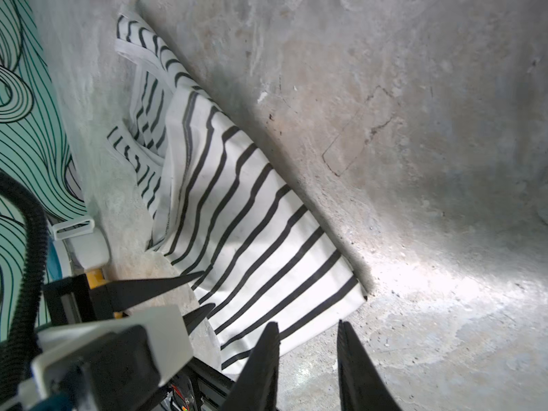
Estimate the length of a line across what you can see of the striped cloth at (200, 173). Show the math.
True size ≈ 37.8 cm
Opposite edges: (116, 32), (301, 343)
Size in the image = √((301 − 116)² + (343 − 32)²) = 362 px
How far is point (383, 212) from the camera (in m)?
0.142
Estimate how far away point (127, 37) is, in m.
0.261
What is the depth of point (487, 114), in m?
0.106
